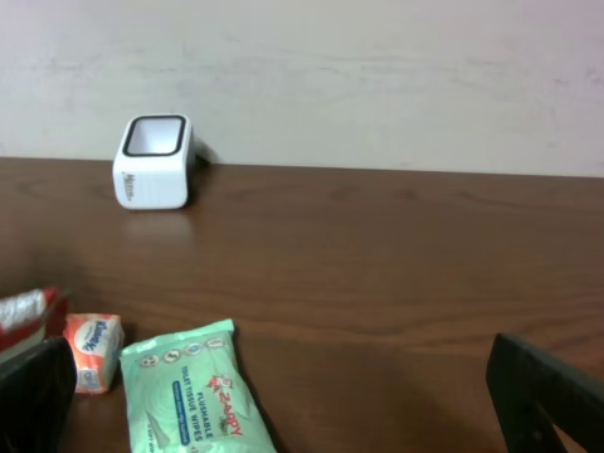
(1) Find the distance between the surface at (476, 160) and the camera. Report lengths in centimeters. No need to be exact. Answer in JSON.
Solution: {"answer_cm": 59}
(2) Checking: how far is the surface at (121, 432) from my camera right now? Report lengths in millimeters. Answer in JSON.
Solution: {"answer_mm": 253}
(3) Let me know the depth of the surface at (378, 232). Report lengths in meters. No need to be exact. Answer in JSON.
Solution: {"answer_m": 0.46}
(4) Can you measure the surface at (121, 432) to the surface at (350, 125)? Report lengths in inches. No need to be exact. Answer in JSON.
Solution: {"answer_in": 18}
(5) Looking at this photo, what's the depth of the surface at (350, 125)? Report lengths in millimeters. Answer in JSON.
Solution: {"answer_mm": 575}
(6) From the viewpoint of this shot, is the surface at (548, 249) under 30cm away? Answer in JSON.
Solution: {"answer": false}
